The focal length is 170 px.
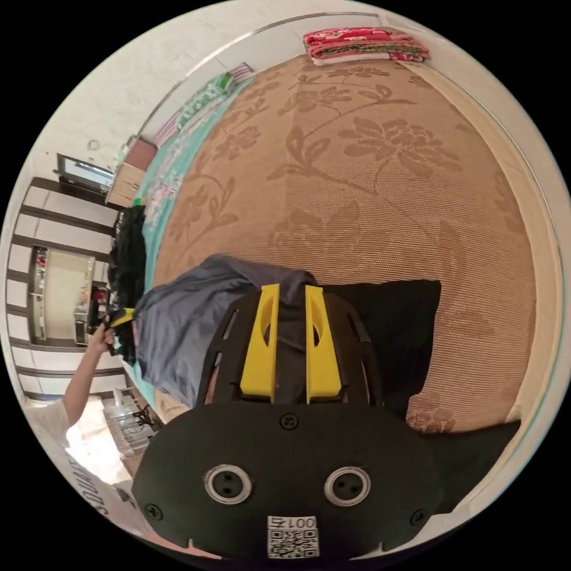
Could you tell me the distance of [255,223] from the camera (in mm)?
290

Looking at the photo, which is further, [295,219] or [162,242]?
[162,242]

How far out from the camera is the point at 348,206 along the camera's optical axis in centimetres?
21.6

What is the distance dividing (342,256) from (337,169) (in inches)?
6.19

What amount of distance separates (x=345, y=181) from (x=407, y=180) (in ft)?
0.322

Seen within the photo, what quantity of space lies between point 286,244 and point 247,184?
197 mm

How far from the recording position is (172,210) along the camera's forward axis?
48.9cm

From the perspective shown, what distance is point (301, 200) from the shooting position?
0.251 metres

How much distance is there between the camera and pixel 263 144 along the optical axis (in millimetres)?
316

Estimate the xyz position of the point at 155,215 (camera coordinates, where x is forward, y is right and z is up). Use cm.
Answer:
(56.6, -59.4, 33.9)

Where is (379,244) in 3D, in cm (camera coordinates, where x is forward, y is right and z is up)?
(19.3, 12.1, 6.0)

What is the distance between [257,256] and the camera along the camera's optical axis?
27.8cm

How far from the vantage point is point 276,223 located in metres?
0.267

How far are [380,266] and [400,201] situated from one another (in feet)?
0.334

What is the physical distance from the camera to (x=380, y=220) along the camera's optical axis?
19.4 centimetres

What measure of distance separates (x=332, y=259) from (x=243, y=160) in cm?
35.9

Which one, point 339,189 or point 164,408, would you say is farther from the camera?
point 164,408

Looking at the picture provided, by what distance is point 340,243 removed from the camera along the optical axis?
0.216m

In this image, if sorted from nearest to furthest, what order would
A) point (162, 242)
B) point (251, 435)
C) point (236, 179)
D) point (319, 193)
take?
point (251, 435)
point (319, 193)
point (236, 179)
point (162, 242)

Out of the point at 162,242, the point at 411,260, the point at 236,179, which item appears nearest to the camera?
the point at 411,260

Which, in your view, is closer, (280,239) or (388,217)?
(388,217)

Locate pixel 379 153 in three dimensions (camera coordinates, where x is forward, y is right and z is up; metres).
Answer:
(0.194, 0.156, 0.230)

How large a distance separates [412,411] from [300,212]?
1.092ft
